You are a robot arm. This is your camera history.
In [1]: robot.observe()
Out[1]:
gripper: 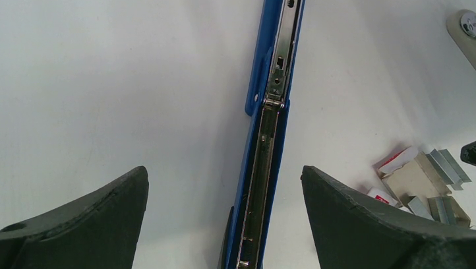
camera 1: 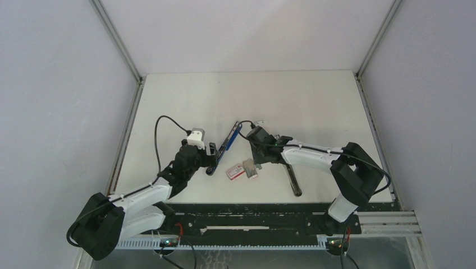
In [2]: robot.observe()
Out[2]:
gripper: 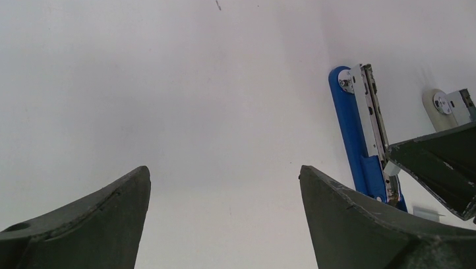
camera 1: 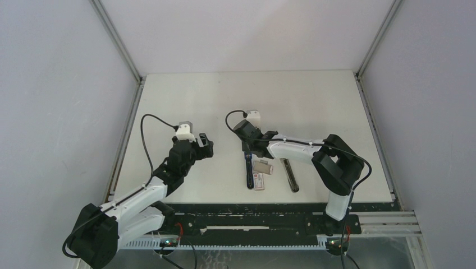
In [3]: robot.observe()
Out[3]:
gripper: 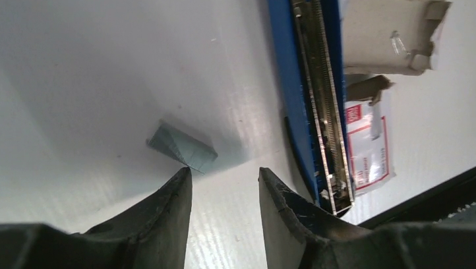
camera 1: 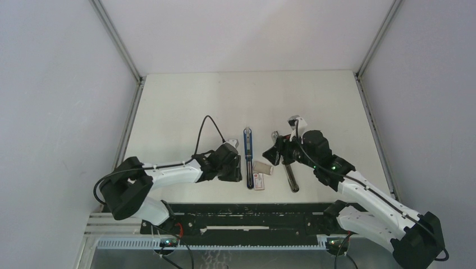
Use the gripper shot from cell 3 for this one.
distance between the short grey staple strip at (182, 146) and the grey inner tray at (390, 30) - 0.13 m
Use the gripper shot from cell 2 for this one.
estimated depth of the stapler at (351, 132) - 0.29 m
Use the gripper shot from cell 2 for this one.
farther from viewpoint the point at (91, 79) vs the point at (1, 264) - the point at (91, 79)
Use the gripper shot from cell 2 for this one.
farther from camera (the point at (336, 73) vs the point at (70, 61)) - the point at (336, 73)
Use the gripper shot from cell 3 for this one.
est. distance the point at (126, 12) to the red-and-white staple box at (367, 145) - 0.14 m
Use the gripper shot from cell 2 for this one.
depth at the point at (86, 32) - 0.25 m
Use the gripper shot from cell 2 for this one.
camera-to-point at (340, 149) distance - 0.29 m
